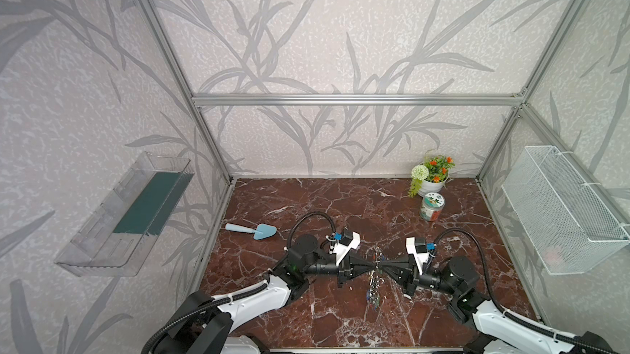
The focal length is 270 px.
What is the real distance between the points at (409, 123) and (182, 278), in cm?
103.2
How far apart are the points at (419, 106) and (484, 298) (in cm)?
71.6
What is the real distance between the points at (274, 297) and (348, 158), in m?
0.774
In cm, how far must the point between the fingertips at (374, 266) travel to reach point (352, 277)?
6.7
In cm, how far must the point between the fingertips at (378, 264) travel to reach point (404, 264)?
6.9
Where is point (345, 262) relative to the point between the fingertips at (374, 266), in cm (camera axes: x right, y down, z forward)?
-8.0, -2.1, -3.9
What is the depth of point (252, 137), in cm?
111.7
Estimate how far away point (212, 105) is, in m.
1.000
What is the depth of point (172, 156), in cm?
89.8
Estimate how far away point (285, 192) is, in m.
1.194
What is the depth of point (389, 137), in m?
1.131
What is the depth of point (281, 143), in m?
1.147
